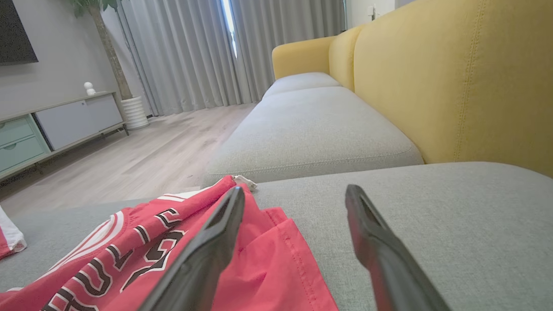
Prompt: Depth reading at the yellow backrest at (474, 72)? [cm] Tell me briefly.
Response: Roughly 45 cm from the viewpoint.

Prompt: Tell me how far into the scene the spot at (53, 127) sits, measured from the camera. [cm] Tell me briefly.
Response: Maybe 205 cm.

Prompt: Is the spot at (147, 148) more remote from the camera than the spot at (149, 2)? (yes/no)
Response: No

Prompt: Check whether the spot at (208, 49) lies at a greater depth than the spot at (35, 91). (yes/no)
Response: Yes

Prompt: Quick check: how far is the yellow backrest at (474, 72) from the spot at (147, 148)? [cm] Tell me briefly.
Response: Best guess: 234 cm.

Prompt: Distance of the spot at (149, 2) relative to the spot at (208, 49)? [cm] Tell me briefly.
Response: Around 91 cm.

